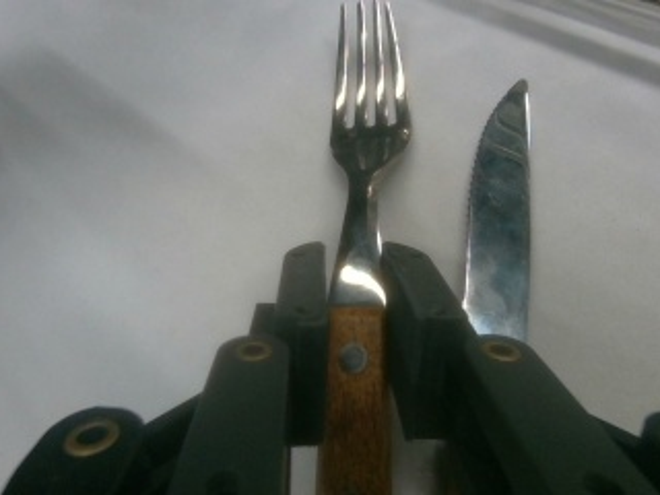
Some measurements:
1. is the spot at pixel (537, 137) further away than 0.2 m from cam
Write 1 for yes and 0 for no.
0
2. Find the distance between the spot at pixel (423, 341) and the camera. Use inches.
The spot at pixel (423, 341) sits about 2.8 in away.
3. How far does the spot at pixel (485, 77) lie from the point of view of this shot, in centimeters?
I'd say 13.8 cm.
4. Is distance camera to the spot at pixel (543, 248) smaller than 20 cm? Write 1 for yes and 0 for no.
1
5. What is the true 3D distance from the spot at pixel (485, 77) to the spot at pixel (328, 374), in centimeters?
Looks like 10.6 cm.
